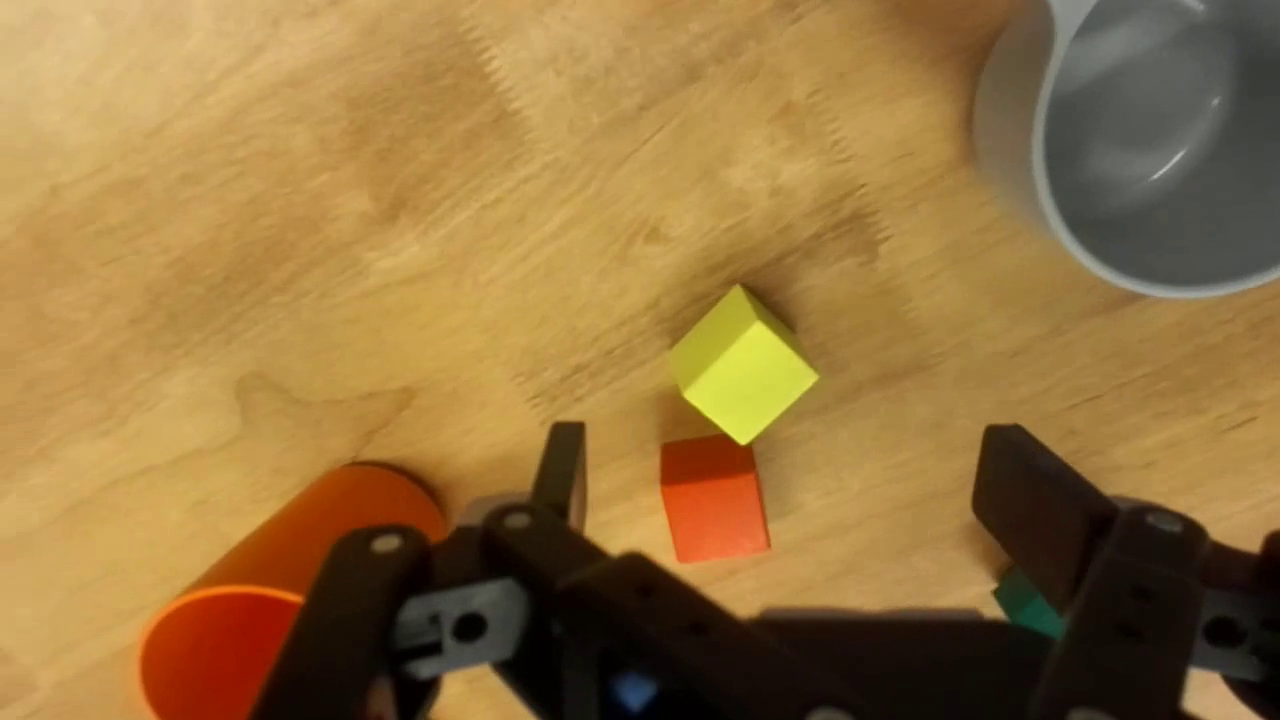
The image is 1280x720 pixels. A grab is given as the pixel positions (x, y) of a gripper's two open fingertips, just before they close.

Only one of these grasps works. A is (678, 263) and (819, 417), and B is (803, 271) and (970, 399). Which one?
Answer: A

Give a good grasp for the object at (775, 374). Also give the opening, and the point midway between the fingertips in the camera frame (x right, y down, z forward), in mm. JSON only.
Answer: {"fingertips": [[621, 378], [859, 310]], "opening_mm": 81, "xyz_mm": [31, -6, 243]}

